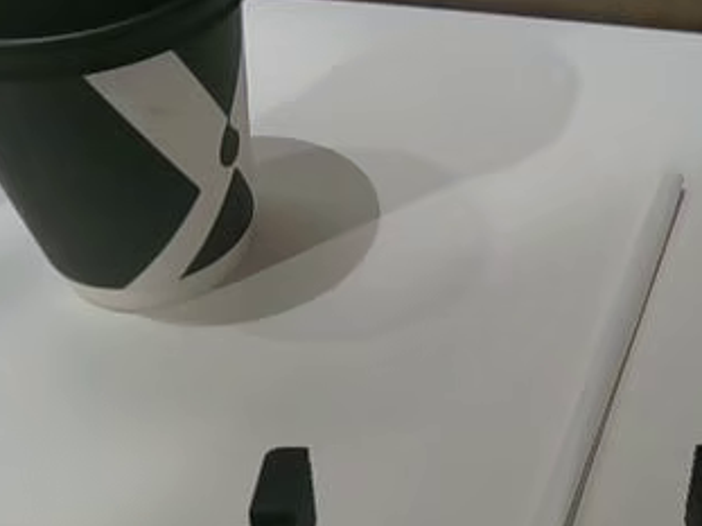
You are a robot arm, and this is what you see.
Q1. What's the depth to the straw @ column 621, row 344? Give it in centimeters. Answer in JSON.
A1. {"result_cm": 25.8}

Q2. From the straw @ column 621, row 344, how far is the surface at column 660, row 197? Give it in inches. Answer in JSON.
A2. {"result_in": 2.6}

